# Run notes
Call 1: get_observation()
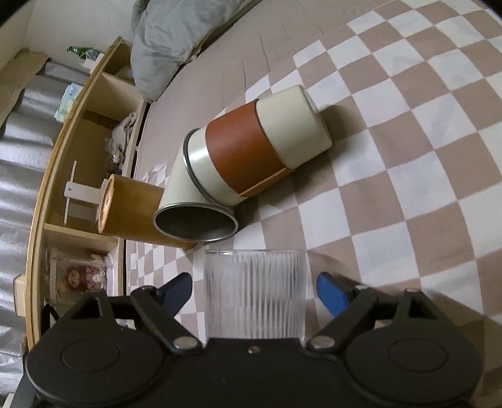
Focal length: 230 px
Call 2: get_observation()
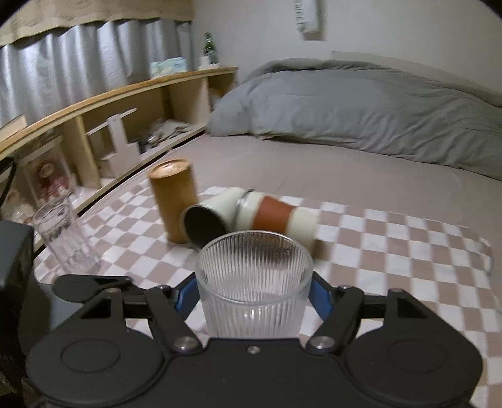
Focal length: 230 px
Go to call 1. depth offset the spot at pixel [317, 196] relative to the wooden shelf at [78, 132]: -61.3 cm
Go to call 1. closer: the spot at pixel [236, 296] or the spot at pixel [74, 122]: The spot at pixel [236, 296]
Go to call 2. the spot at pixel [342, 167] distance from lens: 73.1 cm
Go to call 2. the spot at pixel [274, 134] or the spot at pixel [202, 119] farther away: The spot at pixel [202, 119]
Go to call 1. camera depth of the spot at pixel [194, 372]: 4.5 cm
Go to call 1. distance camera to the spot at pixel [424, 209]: 12.2 cm
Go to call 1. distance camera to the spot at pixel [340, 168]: 17.2 cm
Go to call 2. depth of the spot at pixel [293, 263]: 13.9 cm
